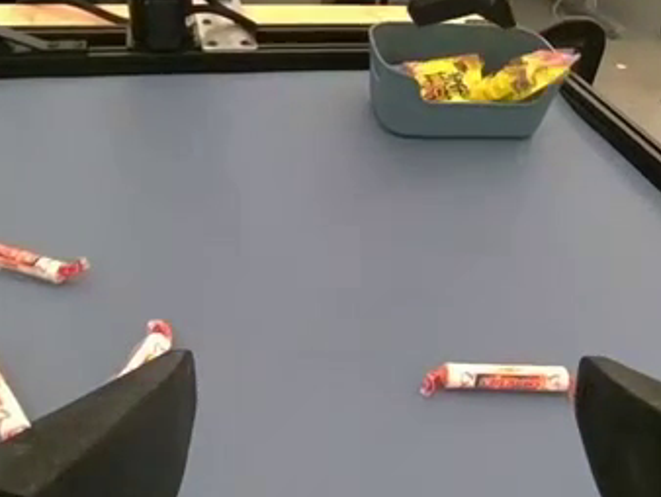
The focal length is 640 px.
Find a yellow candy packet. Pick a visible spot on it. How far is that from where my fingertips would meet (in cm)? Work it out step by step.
Where the fingertips would meet: at (393, 374), depth ≈ 10.9 cm
Yellow candy packet: at (452, 79), depth ≈ 50.9 cm
Ahead = object depth − fingertip depth = 50.9 − 10.9 = 40.0 cm
Right of the fingertips ≈ 8.6 cm
Down from the fingertips ≈ -16.9 cm
Straight-line distance = √(ahead² + right² + down²) = √(40.0² + 8.6² + (-16.9)²) = 44.3 cm
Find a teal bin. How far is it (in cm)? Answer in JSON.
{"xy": [403, 42], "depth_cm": 54.6}
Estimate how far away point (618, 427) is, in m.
0.09
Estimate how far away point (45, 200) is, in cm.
40.7
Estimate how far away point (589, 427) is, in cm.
10.1
